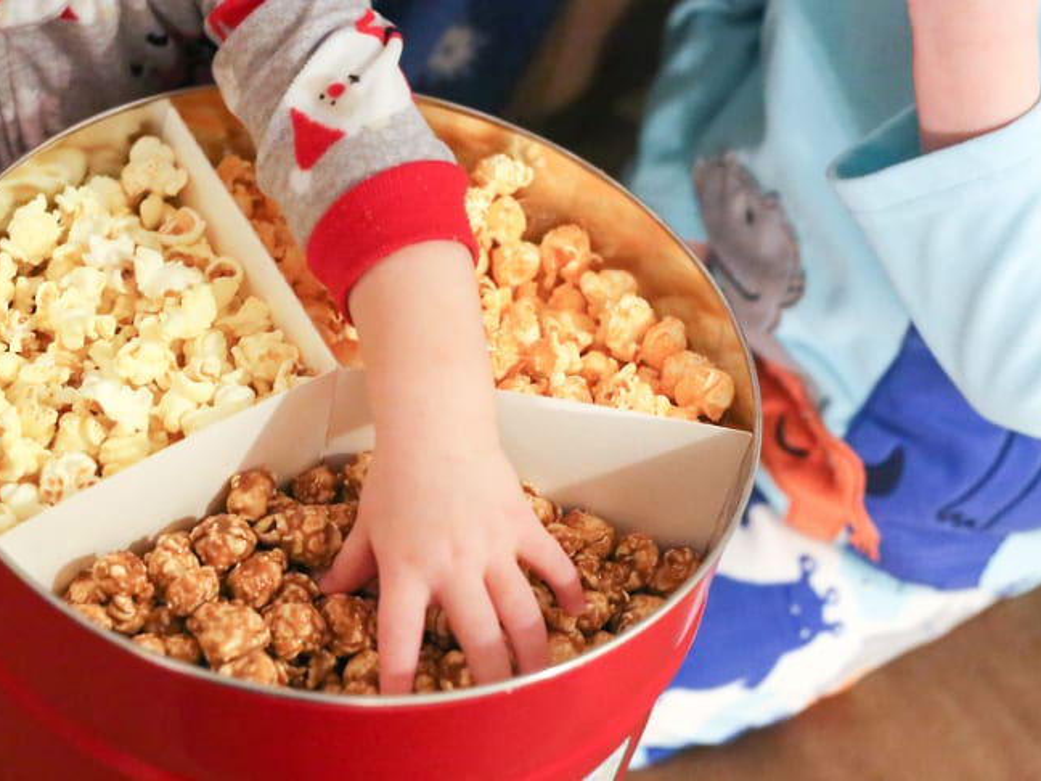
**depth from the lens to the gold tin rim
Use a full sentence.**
Relative to the camera, the gold tin rim sits at a depth of 68.7 cm.

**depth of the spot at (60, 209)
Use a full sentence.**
Relative to the camera, the spot at (60, 209) sits at a depth of 67.0 cm.

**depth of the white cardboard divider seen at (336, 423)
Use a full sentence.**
Relative to the camera, the white cardboard divider seen at (336, 423) sits at a depth of 64.9 cm.

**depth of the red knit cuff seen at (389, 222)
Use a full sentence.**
Relative to the camera, the red knit cuff seen at (389, 222) sits at a depth of 61.5 cm.

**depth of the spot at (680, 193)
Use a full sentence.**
Relative to the camera, the spot at (680, 193) sits at a depth of 82.2 cm.

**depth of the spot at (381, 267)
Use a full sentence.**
Relative to the camera, the spot at (381, 267) sits at a depth of 61.7 cm.

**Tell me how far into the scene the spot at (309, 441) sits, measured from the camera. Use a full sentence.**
The distance from the camera to the spot at (309, 441) is 64.8 cm.

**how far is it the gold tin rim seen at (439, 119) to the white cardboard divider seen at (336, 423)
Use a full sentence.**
The actual distance between the gold tin rim seen at (439, 119) and the white cardboard divider seen at (336, 423) is close to 10.8 cm.

